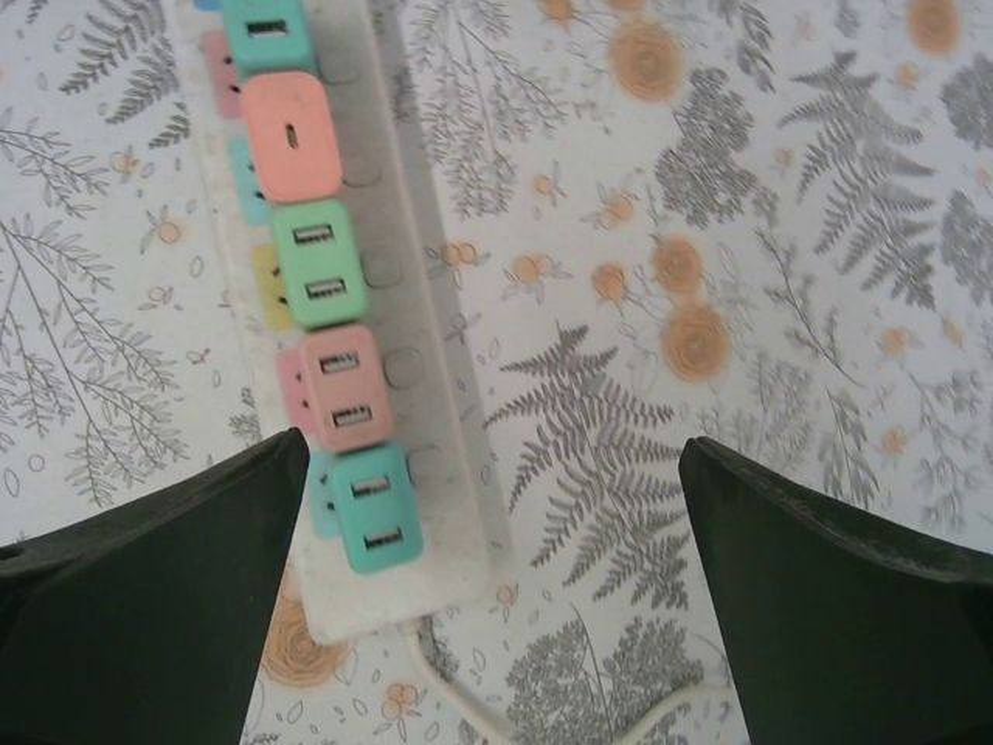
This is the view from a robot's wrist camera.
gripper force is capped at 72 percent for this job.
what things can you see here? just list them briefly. a white strip with colored blocks, a white cord, a plant-patterned surface, two dark gripper fingers
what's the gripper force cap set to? the gripper force is capped at 72 percent.
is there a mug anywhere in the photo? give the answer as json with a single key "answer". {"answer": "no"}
What's the overall length of the object seen at 373,509 in centimeters? Format: JSON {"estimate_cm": 4.0}
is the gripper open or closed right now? the gripper is open, with its two dark fingers apart.
Does the object seen at 373,509 have a width larger than 5.1 cm? Format: JSON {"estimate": false}
